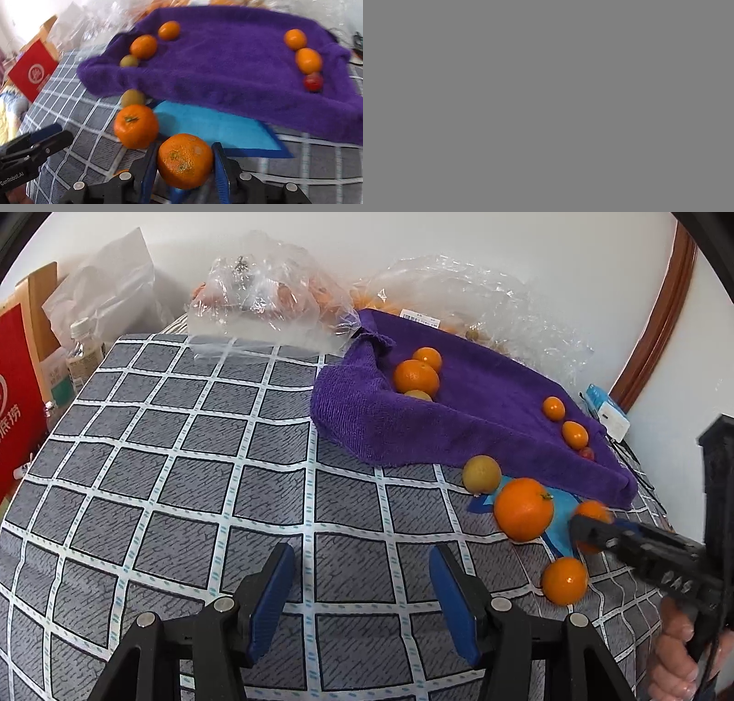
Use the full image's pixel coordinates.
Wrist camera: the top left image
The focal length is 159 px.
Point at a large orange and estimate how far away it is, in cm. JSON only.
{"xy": [185, 164], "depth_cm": 9.4}
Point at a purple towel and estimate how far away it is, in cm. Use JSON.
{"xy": [233, 65], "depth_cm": 18.2}
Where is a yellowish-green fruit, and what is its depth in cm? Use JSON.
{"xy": [132, 97], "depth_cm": 15.9}
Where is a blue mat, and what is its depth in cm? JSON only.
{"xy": [216, 128], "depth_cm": 14.2}
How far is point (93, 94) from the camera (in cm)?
19.7
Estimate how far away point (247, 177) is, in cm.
7.4
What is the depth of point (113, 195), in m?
0.060
